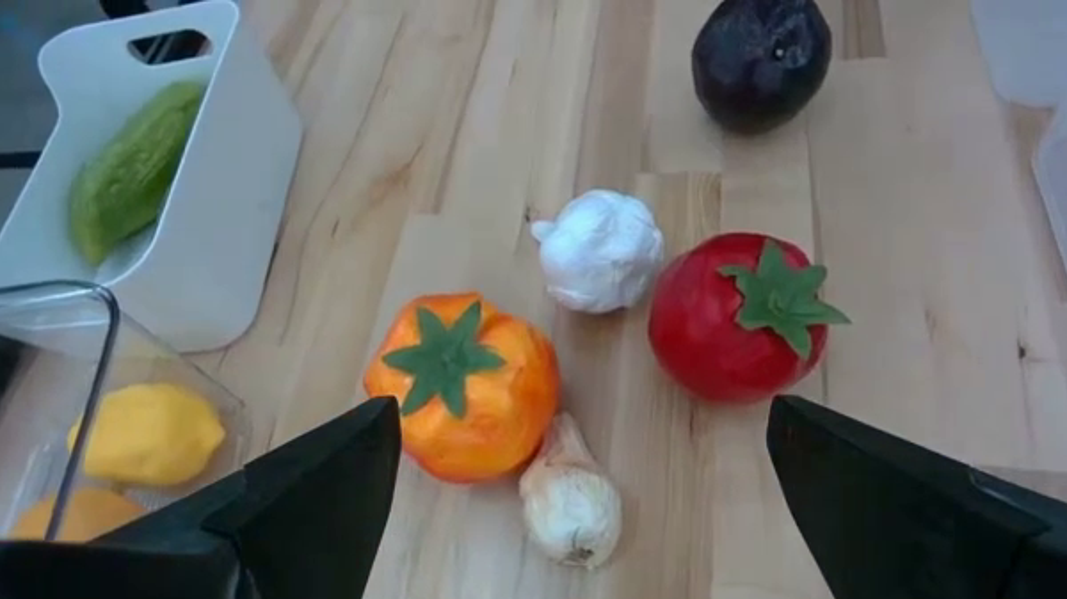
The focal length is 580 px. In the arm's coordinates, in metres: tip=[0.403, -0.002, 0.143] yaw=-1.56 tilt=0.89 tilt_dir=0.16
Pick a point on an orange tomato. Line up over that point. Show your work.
Orange tomato: at (461, 384)
Spot straight below the gripper: (622, 543)
Error right in the image ≈ -0.053 m
Error up in the image ≈ 0.052 m
Image right, in the arm's axes = (cos(yaw), sin(yaw)) = (cos(-1.56), sin(-1.56)) = (0.011, -1.000)
Image up, in the arm's axes = (-sin(yaw), cos(yaw)) = (1.000, 0.011)
Move = error right × image right + error up × image up = -0.053 × (0.011, -1.000) + 0.052 × (1.000, 0.011) = (0.051, 0.054) m
Target = tip + move = (0.403, -0.002) + (0.051, 0.054) = (0.454, 0.052) m
Distance to move = √(0.051² + 0.054²) = 0.074 m
Lined up already (within 0.02 m)? 0.074 ≥ 0.02, so no
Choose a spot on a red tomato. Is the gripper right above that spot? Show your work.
Red tomato: at (740, 315)
Spot straight below the gripper: (622, 543)
Error right in the image ≈ 0.049 m
Error up in the image ≈ 0.065 m
Image right, in the arm's axes = (cos(yaw), sin(yaw)) = (cos(-1.56), sin(-1.56)) = (0.011, -1.000)
Image up, in the arm's axes = (-sin(yaw), cos(yaw)) = (1.000, 0.011)
Move = error right × image right + error up × image up = 0.049 × (0.011, -1.000) + 0.065 × (1.000, 0.011) = (0.066, -0.048) m
Target = tip + move = (0.403, -0.002) + (0.066, -0.048) = (0.469, -0.050) m
Distance to move = √(0.066² + (-0.048)²) = 0.082 m
Lined up (within 0.02 m)? 0.082 ≥ 0.02, so no
